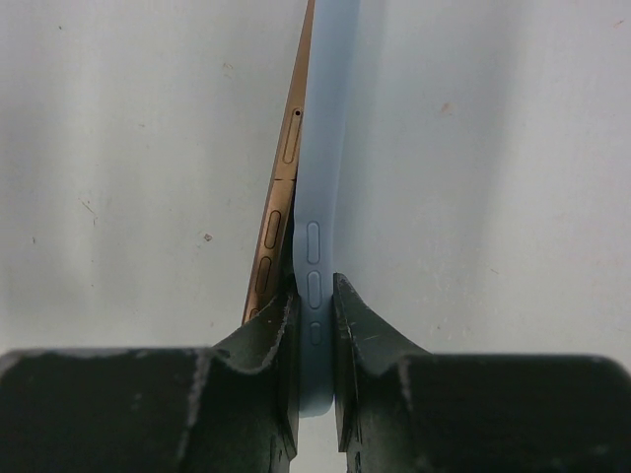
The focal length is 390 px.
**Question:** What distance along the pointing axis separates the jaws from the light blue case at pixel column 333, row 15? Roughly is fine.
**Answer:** 0.02 metres

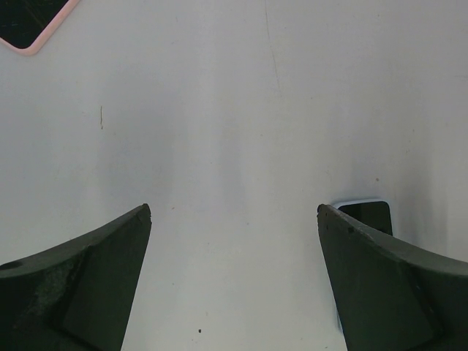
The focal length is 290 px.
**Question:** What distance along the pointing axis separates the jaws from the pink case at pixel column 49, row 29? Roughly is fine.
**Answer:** 0.23 metres

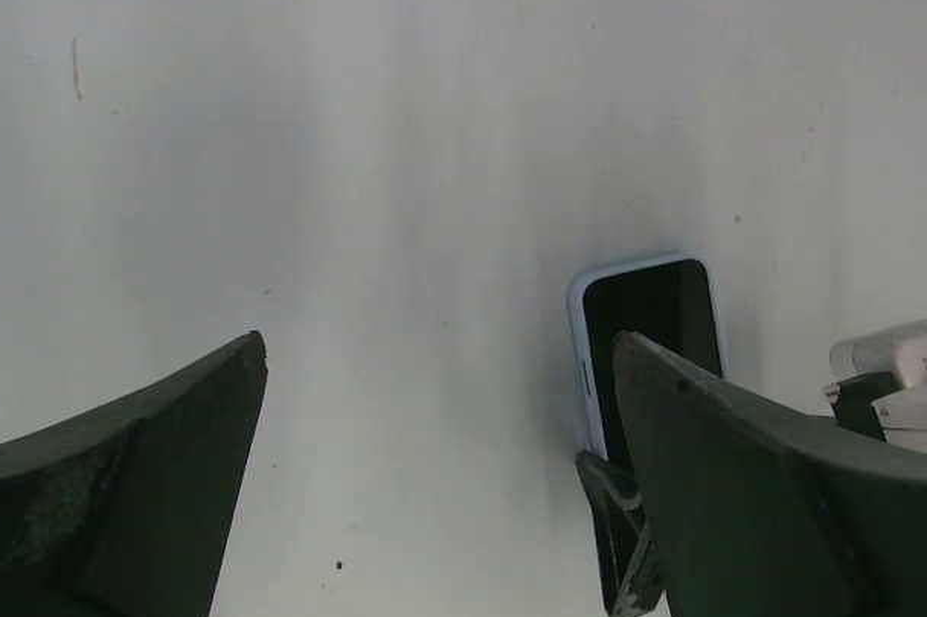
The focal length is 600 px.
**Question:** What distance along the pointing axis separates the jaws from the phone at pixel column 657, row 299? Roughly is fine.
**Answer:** 0.12 metres

